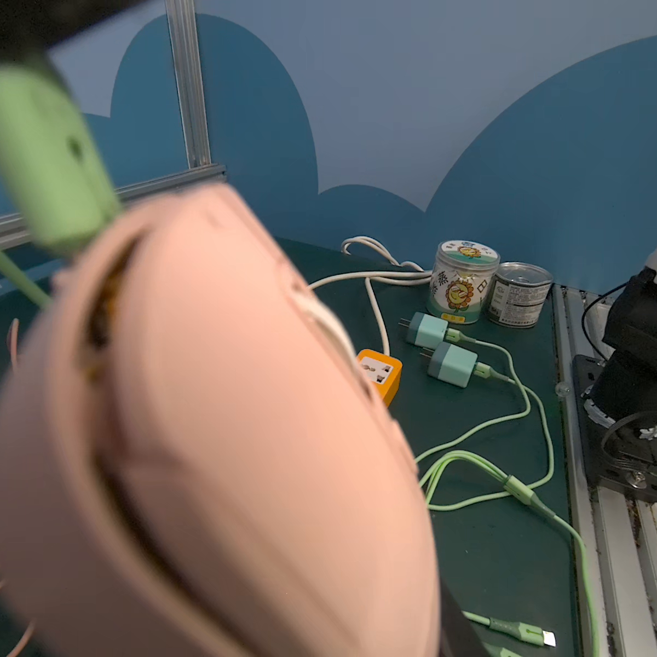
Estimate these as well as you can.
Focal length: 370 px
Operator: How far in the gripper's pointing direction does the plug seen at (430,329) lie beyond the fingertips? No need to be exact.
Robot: About 35 cm
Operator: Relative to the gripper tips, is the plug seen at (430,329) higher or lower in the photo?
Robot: Higher
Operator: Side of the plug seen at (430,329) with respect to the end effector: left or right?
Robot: Right
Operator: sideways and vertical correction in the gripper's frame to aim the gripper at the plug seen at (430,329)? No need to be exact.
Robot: Right by 12 cm, down by 9 cm
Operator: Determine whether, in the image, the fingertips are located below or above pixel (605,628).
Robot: Above
